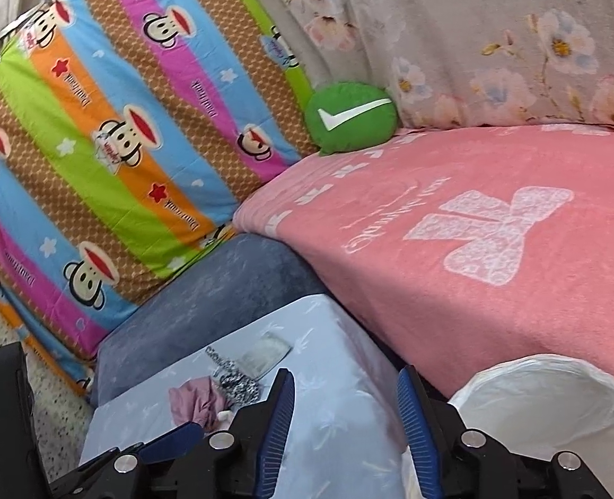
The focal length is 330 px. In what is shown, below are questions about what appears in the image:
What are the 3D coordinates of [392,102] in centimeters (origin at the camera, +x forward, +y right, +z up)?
(113.7, 30.5, 57.0)

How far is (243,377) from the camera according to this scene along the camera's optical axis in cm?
43.6

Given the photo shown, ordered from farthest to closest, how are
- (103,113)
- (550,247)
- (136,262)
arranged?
(136,262)
(103,113)
(550,247)

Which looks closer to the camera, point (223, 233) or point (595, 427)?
point (595, 427)

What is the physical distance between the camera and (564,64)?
0.514 m

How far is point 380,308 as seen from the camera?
0.553 m

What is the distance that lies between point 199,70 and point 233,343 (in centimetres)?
92.0

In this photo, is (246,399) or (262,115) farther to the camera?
(262,115)

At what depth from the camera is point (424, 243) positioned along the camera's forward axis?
0.476 meters

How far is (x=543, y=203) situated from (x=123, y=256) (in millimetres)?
1127

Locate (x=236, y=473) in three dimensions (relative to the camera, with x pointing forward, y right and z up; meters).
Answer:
(0.064, -0.019, -0.052)

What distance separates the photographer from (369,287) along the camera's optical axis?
553 mm

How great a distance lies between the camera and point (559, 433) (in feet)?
0.877

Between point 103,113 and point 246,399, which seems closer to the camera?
point 246,399

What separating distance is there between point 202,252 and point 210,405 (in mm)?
803

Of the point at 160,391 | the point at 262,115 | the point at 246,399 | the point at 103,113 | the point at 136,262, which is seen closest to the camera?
the point at 246,399

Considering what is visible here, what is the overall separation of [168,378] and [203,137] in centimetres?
78.5

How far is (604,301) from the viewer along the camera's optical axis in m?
0.238

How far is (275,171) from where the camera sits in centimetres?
122.3

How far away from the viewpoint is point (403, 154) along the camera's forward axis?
89.8 cm

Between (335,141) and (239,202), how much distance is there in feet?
1.388

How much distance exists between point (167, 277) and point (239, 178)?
0.427 m

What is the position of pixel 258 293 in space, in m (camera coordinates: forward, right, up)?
(0.836, -0.126, -0.111)
